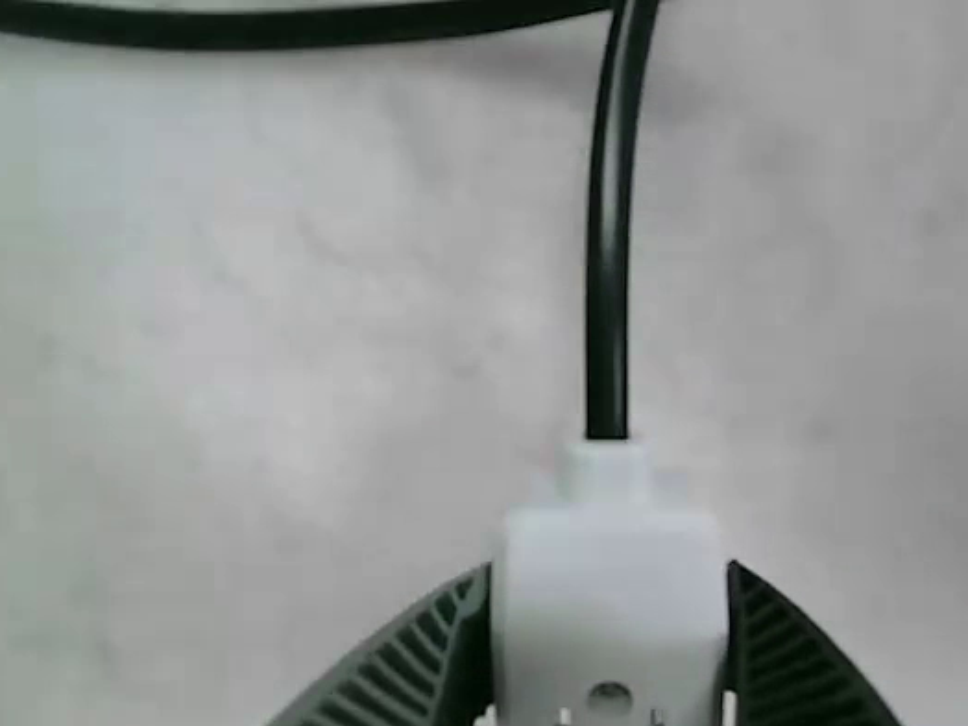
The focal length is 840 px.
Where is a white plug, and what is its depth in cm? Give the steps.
Position in the image: (608, 582)
Opposite edges: (492, 641), (725, 641)
Apparent size = 725 - 492 = 233 px
Actual size ≈ 3.0 cm
Distance = focal length · actual size / apparent size = 840 · 3.0 / 233 = 10.8 cm
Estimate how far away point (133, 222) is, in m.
0.12
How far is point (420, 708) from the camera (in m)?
0.10
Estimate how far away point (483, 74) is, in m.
0.11
